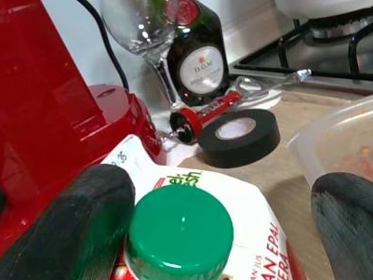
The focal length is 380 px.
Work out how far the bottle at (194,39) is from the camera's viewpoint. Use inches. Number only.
16.9
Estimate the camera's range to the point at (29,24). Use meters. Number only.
0.287
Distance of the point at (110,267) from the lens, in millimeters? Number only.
84
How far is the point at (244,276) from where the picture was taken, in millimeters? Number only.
91
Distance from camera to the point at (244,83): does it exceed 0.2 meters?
Yes.
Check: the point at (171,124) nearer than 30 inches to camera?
Yes.
